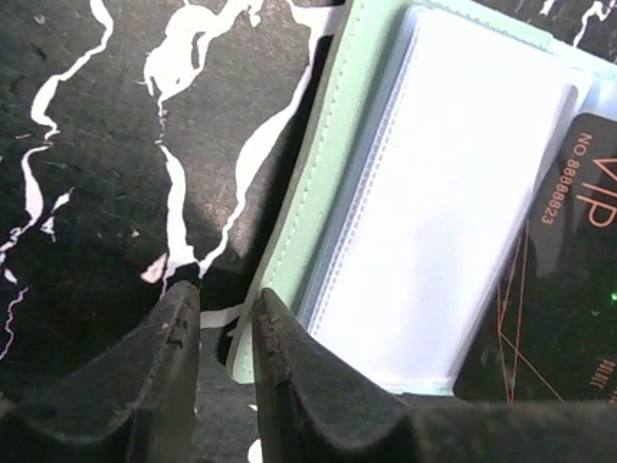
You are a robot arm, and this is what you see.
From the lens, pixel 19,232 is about 12.5 cm away.
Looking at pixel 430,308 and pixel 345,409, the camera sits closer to pixel 345,409.
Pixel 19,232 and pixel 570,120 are 14.2 cm apart.
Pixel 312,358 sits 9.9 cm from the camera.
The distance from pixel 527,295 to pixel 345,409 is 11.6 cm.
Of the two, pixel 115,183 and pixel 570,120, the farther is pixel 570,120.
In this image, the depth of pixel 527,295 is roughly 18.1 cm.
